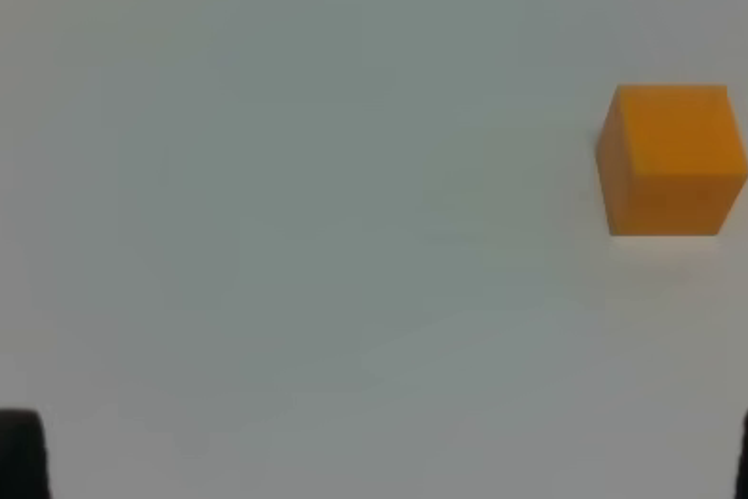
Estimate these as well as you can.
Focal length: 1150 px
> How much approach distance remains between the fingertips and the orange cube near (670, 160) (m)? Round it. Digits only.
0.25
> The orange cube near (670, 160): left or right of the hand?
right
